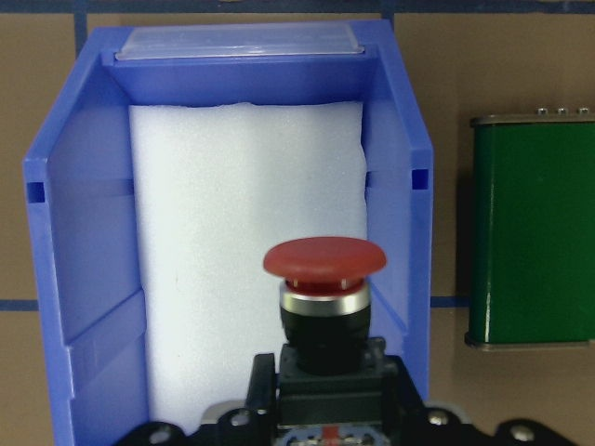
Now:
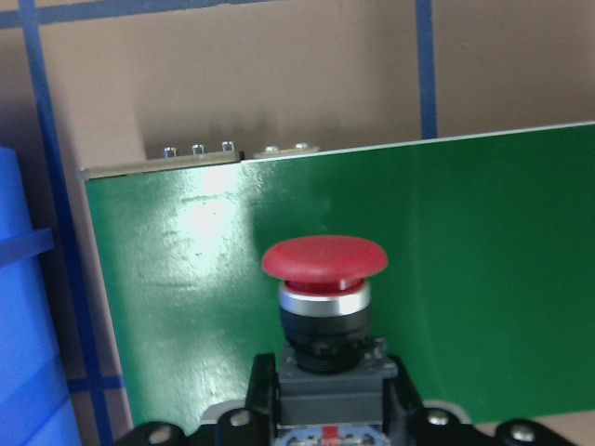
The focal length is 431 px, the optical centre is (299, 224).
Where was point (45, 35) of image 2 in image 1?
[402, 20]
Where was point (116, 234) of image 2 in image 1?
[505, 157]
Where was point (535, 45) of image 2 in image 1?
out of view
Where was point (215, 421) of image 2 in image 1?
on the gripper
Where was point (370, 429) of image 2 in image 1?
moved
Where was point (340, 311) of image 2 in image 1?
moved
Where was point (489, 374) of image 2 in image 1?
out of view
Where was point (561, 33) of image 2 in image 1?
out of view
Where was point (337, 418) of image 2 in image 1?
moved
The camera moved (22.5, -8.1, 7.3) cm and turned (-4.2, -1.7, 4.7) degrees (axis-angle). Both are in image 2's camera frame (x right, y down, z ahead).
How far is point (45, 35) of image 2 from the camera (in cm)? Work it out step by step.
Match in image 1: (402, 20)
Lens distortion: small
With the camera's turn undone = (402, 20) rotated by (4.2, 1.7, -4.7) degrees = (401, -31)
Parallax in x = 401 - 45 = 356 px
Pixels from centre = 401 - 299 = 102 px
Depth = (focal length * move right - pixels from centre * move ahead) / parallax = (431 * 22.5 - 102 * 7.3) / 356 = (9697.5 - 744.6) / 356 = 8952.9 / 356 = 25.1 cm
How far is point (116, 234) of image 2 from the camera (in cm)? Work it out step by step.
Match in image 1: (505, 157)
Lens distortion: small
With the camera's turn undone = (505, 157) rotated by (4.2, 1.7, -4.7) degrees = (517, 105)
Parallax in x = 517 - 116 = 401 px
Pixels from centre = 517 - 299 = 218 px
Depth = (focal length * move right - pixels from centre * move ahead) / parallax = (431 * 22.5 - 218 * 7.3) / 401 = (9697.5 - 1591.4) / 401 = 8106.1 / 401 = 20.2 cm
